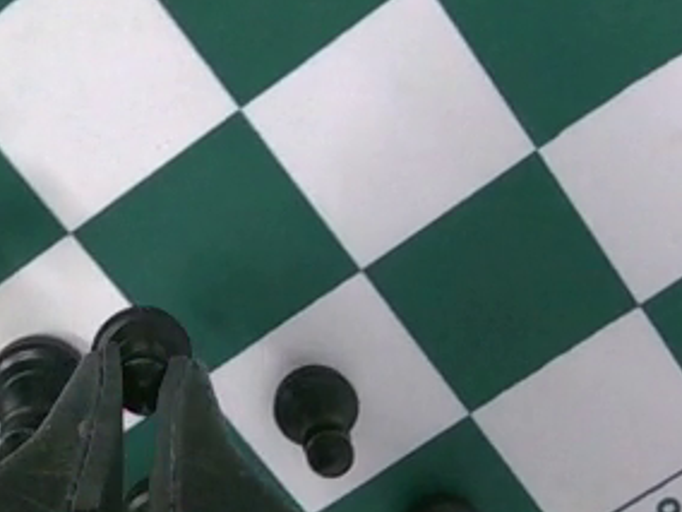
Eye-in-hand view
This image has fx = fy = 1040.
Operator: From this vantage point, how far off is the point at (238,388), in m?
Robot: 0.196 m
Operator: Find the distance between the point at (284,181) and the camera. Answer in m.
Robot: 0.184 m
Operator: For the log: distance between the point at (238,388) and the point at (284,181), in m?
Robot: 0.041 m
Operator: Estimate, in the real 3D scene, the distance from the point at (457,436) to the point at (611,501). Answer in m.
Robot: 0.035 m
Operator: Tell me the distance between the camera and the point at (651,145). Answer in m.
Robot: 0.192 m
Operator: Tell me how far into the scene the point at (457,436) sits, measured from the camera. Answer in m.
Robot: 0.207 m
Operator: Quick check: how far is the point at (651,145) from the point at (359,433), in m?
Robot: 0.075 m
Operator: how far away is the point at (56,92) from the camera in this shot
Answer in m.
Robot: 0.172 m
